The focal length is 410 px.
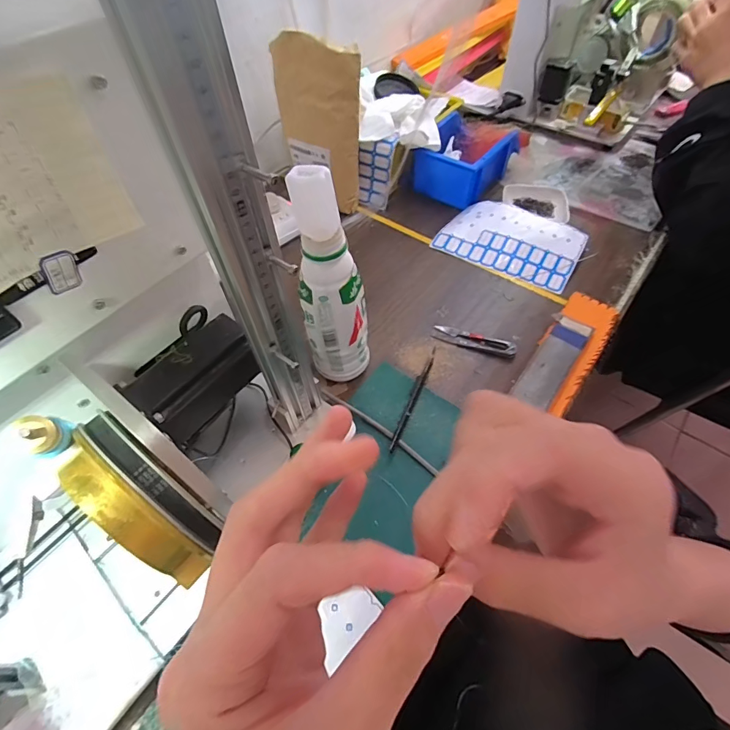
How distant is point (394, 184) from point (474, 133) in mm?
168

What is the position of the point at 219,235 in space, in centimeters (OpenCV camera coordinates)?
(-8.3, -7.4, 23.4)

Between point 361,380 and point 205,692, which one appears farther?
point 361,380

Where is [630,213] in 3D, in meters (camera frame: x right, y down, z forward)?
(0.413, -0.236, 0.640)

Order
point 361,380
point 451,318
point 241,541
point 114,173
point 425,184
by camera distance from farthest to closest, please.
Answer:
point 425,184 → point 451,318 → point 361,380 → point 114,173 → point 241,541

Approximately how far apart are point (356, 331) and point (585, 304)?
1.036ft

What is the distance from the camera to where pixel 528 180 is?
73.3cm

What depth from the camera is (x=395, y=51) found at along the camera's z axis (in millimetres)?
829

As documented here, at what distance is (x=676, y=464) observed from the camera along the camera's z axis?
1218mm

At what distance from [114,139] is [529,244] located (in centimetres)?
53.2

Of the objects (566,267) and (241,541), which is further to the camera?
(566,267)

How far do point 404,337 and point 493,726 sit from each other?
406 mm

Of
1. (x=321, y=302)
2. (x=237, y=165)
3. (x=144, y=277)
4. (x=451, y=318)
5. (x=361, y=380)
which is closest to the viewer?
(x=237, y=165)

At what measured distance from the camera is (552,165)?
0.731 metres

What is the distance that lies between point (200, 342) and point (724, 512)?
5.092 ft

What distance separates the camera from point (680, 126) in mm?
567

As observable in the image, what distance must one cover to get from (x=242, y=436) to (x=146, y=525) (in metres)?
0.205

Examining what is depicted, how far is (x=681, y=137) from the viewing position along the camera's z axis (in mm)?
582

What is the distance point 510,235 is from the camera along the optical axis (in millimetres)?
611

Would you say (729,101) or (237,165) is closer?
(237,165)

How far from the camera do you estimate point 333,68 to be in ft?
1.735

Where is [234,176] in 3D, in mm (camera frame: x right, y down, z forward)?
(-70, -101, 221)

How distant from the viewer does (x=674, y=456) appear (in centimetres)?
120.6
